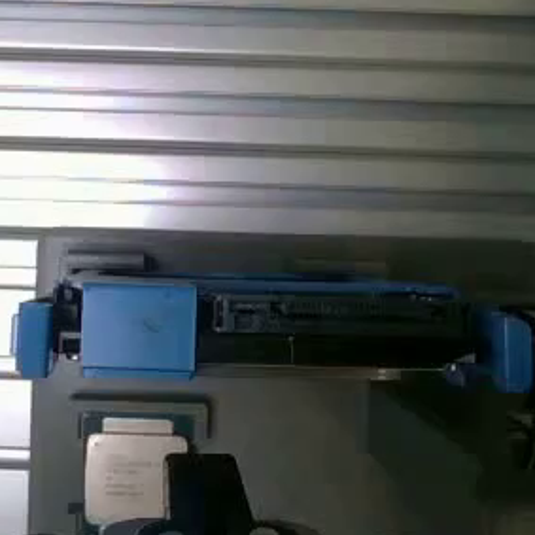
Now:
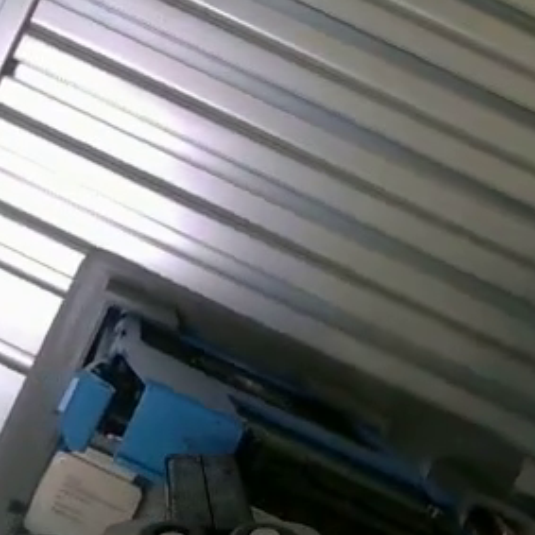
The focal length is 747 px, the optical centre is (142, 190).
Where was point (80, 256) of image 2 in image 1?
[34, 242]
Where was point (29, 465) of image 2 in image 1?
[70, 463]
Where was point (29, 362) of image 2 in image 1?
hidden
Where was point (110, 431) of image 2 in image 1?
[70, 351]
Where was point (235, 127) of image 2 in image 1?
[130, 59]
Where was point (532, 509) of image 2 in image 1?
out of view
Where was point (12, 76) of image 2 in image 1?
out of view
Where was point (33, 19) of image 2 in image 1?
out of view
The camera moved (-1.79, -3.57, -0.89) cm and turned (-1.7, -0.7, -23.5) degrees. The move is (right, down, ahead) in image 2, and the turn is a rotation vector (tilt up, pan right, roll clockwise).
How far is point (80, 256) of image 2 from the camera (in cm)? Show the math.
Same point in image 1: (34, 242)
Lens distortion: small
With the camera's turn undone = (34, 242) rotated by (1.7, 0.7, 23.5) degrees = (36, 175)
Shift in y = 175 - 256 = -81 px
Pixels from centre = 175 - 190 = -15 px
Depth = (focal length * move down - pixels from centre * move ahead) / shift = (747 * (-3.57) - (-15) * (-0.89)) / (-81) = (-2666.79 - 13.35) / (-81) = -2680.14 / (-81) = 33.1 cm
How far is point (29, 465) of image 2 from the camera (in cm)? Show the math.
Same point in image 1: (70, 463)
Lens distortion: small
With the camera's turn undone = (70, 463) rotated by (1.7, 0.7, 23.5) degrees = (-18, 390)
Shift in y = 390 - 465 = -75 px
Pixels from centre = 390 - 190 = 200 px
Depth = (focal length * move down - pixels from centre * move ahead) / shift = (747 * (-3.57) - 200 * (-0.89)) / (-75) = (-2666.79 - (-178)) / (-75) = -2488.79 / (-75) = 33.2 cm
